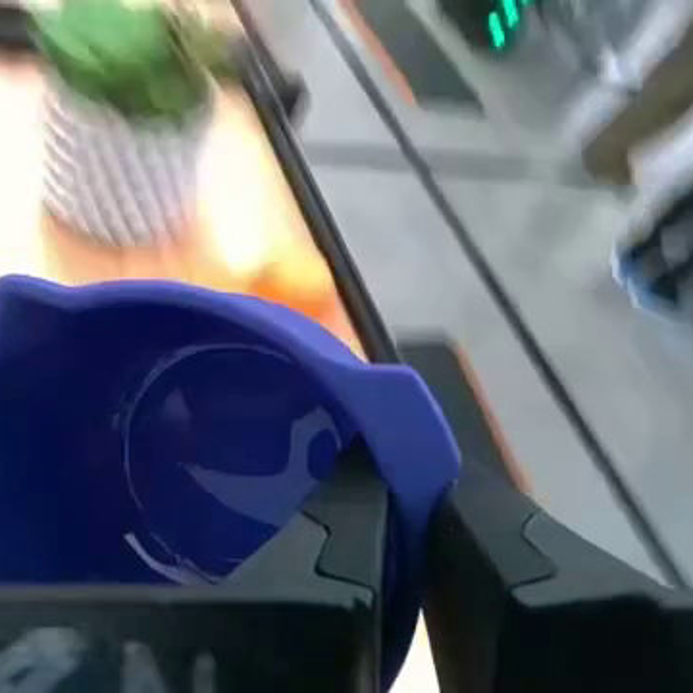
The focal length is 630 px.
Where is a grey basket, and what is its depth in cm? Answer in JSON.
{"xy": [118, 162], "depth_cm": 45.8}
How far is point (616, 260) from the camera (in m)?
2.535
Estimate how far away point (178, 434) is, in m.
0.131
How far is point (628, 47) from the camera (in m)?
3.068
